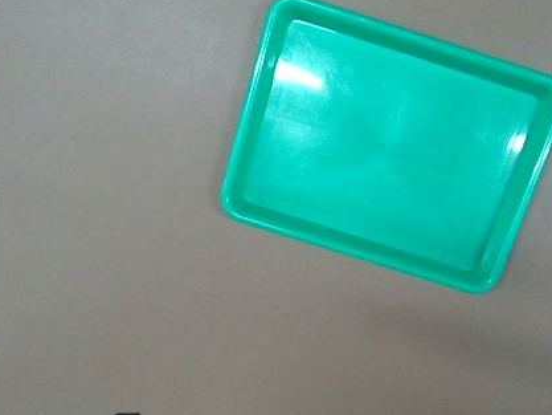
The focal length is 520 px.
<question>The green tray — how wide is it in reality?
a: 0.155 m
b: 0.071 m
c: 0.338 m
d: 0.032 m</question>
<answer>c: 0.338 m</answer>
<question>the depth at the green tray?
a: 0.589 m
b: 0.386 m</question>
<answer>a: 0.589 m</answer>
